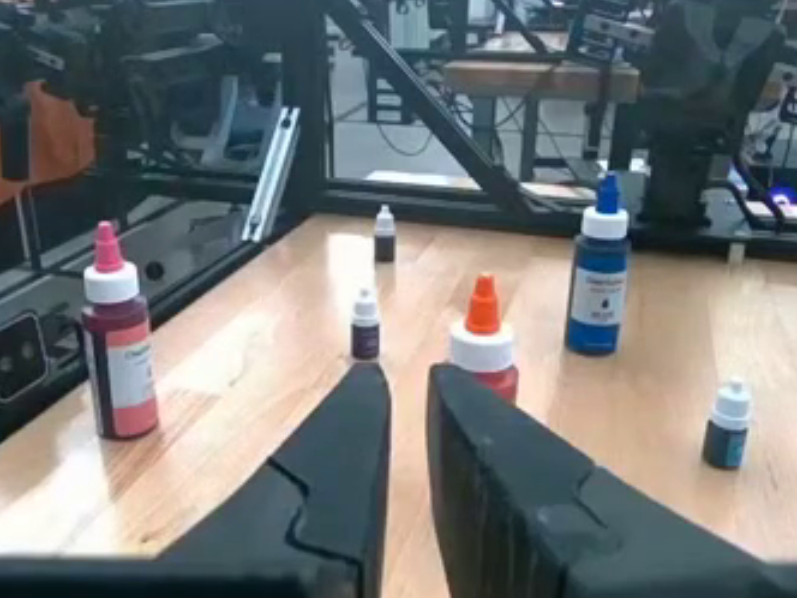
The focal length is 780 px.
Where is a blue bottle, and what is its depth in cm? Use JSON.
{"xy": [596, 291], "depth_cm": 49.8}
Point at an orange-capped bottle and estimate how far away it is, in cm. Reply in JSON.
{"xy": [478, 335], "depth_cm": 32.7}
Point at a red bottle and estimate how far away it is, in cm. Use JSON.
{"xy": [116, 323], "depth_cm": 40.4}
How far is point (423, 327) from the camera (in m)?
0.555
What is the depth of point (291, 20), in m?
0.751
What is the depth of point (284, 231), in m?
0.777
